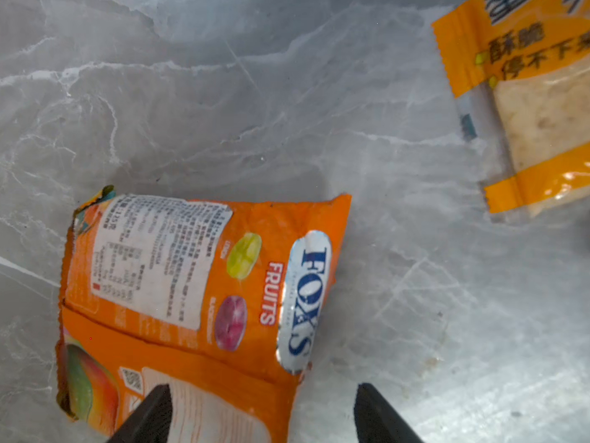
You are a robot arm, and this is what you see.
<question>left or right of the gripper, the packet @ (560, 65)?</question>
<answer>right</answer>
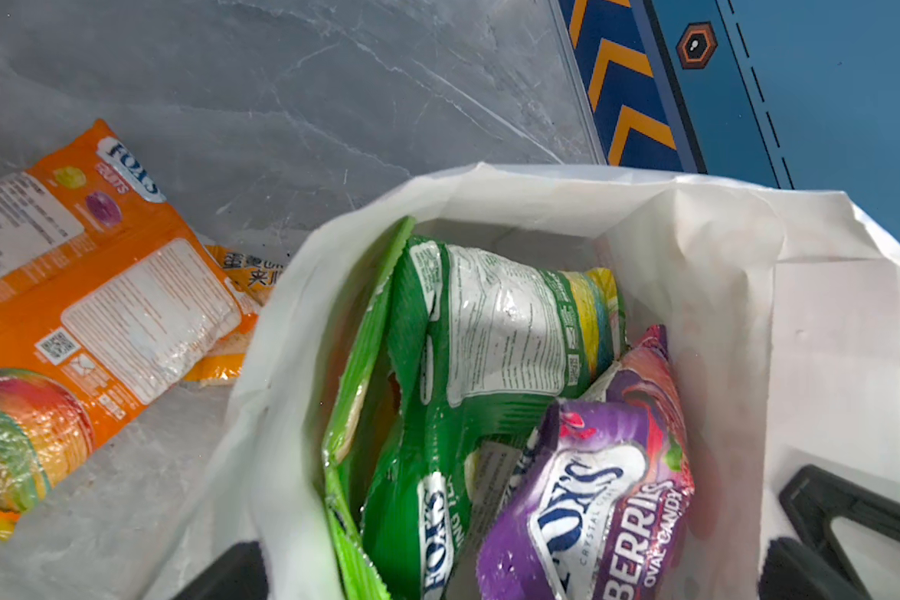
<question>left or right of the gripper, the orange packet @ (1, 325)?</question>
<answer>left</answer>
